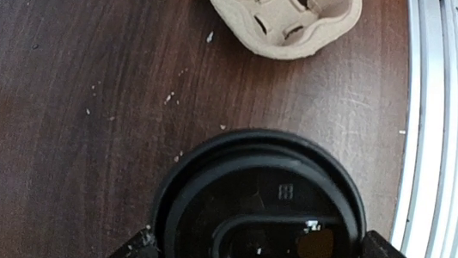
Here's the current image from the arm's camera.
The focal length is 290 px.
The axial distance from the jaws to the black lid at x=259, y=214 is 0.8 centimetres.
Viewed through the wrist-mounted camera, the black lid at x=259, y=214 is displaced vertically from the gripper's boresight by 1.0 centimetres up.
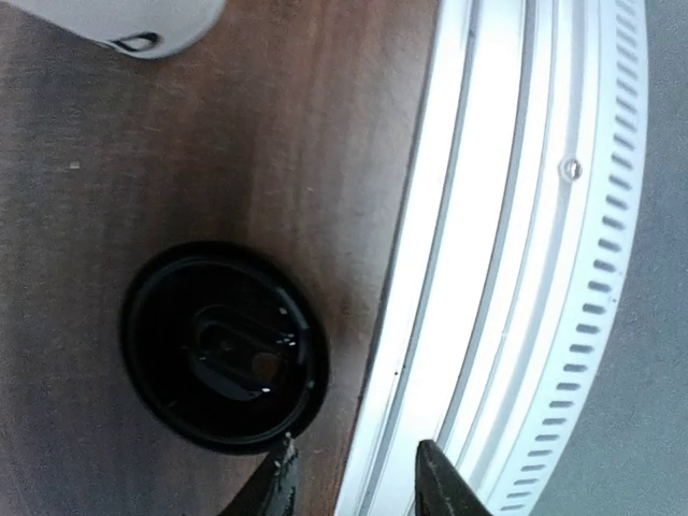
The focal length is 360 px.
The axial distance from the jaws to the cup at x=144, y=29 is 6.0 centimetres.
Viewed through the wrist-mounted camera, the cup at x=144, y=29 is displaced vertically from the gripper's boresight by 12.6 centimetres up.
